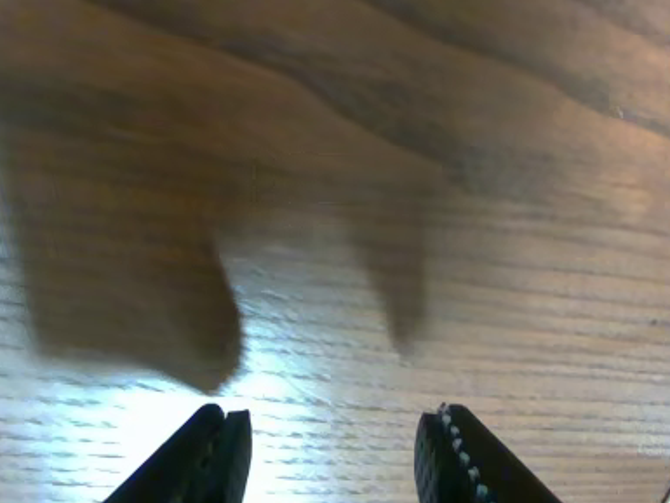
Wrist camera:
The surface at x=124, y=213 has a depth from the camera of 3.5 inches.
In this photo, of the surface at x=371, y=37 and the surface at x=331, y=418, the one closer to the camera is the surface at x=371, y=37.
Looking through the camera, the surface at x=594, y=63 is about 4.0 inches away.
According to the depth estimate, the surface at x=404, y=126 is 3.8 inches from the camera.
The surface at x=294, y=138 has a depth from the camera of 3.6 inches.
